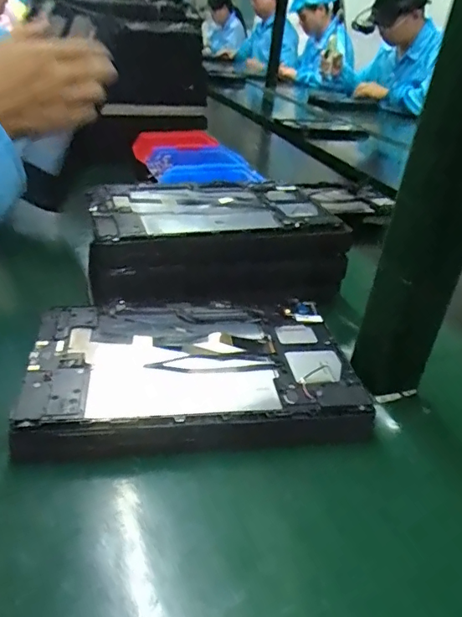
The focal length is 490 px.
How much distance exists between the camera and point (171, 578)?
0.255m

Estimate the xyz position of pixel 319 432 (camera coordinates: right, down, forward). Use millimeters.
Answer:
(59, 83, 332)

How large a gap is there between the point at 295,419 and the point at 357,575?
3.91 inches

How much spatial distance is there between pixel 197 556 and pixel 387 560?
0.104 m

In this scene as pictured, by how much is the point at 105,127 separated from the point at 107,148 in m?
0.067

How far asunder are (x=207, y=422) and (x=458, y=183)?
22.5 cm

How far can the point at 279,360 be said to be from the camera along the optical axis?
38.8 centimetres

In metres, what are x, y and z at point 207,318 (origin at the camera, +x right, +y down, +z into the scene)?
(-0.020, 0.008, 0.433)

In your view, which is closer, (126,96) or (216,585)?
(216,585)

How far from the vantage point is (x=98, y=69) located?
0.559 m

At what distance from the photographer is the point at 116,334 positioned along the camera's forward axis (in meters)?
0.407

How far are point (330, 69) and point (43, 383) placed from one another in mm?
2283

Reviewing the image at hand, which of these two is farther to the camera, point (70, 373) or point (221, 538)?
point (70, 373)

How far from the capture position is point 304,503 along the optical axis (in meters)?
0.294

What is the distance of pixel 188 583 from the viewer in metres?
0.255

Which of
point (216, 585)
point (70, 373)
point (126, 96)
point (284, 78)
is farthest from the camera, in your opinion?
point (284, 78)

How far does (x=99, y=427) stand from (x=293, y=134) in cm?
129.7

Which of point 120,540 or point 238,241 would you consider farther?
point 238,241

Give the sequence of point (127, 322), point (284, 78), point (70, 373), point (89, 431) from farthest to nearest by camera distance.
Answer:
point (284, 78) > point (127, 322) > point (70, 373) > point (89, 431)

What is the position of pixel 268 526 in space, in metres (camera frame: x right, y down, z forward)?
(0.021, 0.123, 0.280)

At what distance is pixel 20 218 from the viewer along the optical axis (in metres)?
0.587

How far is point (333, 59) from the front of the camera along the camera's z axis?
2.203 m

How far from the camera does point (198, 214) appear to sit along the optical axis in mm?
507
